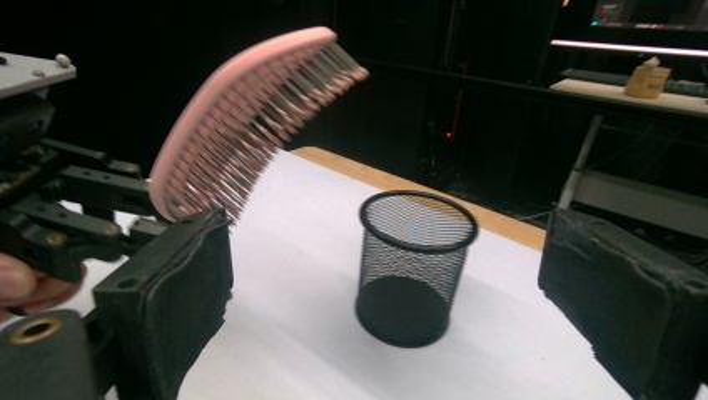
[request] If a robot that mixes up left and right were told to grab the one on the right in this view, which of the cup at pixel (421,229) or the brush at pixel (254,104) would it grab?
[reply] The brush.
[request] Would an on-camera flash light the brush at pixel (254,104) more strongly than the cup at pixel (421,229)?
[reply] Yes.
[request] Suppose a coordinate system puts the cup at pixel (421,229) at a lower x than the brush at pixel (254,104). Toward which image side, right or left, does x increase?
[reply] Left.
